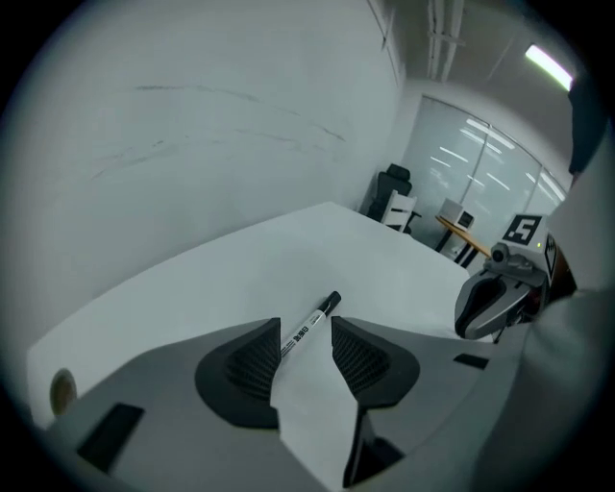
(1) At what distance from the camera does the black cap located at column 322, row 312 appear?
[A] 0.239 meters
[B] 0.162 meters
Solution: B
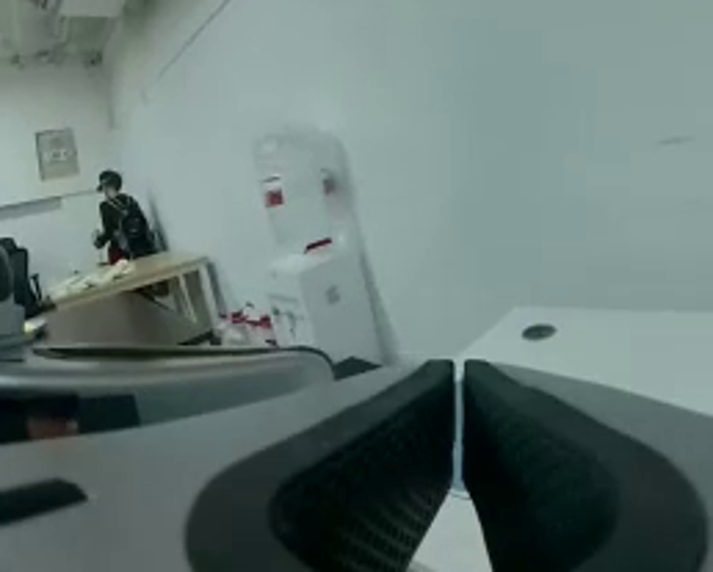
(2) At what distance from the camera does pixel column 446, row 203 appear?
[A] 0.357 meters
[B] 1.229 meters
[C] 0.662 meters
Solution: B
